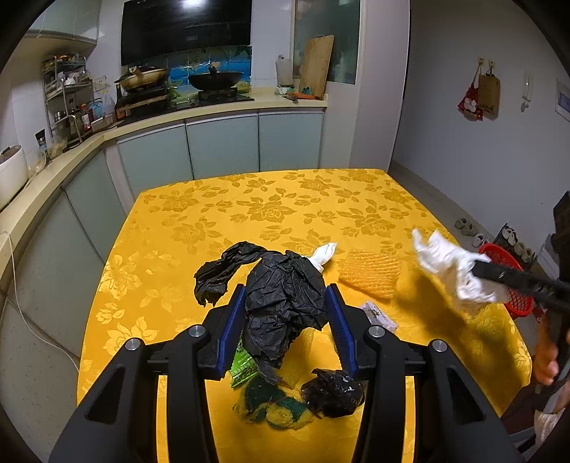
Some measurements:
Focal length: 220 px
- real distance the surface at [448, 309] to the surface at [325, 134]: 115.5 cm.
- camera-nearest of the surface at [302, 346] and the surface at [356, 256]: The surface at [302, 346].
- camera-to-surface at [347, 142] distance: 101.1 cm.
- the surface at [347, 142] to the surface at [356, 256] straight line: 90.3 cm.
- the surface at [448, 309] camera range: 24.1 cm.
